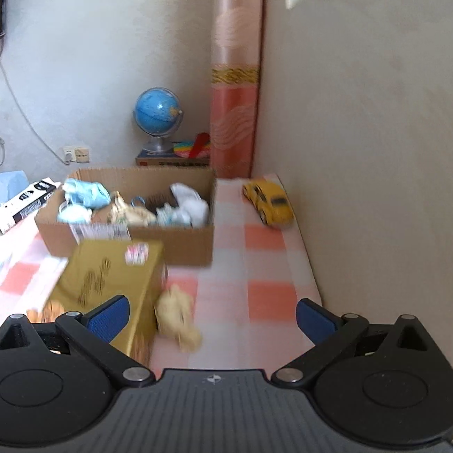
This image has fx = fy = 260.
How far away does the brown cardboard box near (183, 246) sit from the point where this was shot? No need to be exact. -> 11 inches
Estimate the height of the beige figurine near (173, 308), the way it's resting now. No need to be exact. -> 1 inch
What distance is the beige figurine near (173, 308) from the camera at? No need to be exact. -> 9 inches
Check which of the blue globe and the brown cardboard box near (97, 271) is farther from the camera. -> The blue globe
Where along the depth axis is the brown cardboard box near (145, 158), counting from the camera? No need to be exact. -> 41 inches
